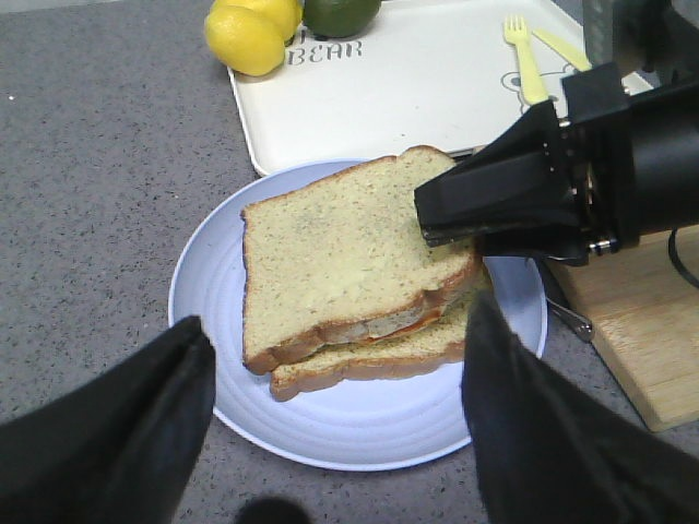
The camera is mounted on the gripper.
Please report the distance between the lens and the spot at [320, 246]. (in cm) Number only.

30.6

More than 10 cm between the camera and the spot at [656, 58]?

yes

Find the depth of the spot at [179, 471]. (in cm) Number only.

9.4

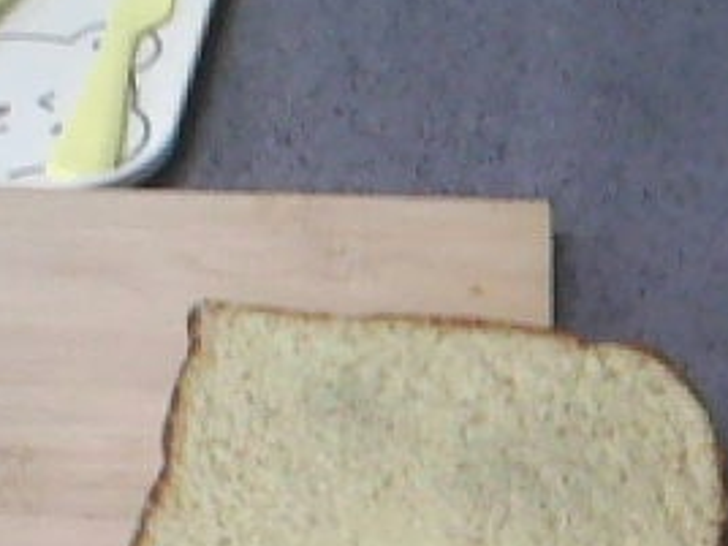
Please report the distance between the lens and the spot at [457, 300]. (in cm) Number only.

39.4

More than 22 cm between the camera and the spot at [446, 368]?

yes

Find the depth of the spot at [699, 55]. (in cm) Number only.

50.3

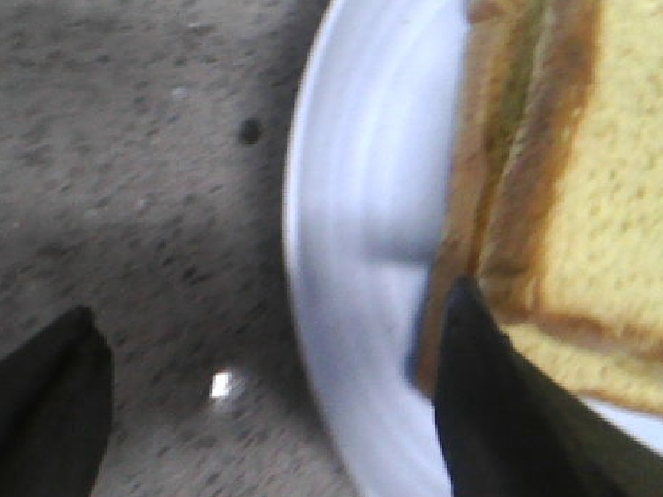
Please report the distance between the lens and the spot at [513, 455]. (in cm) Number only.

9.3

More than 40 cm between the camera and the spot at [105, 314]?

no

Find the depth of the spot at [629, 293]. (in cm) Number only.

15.2

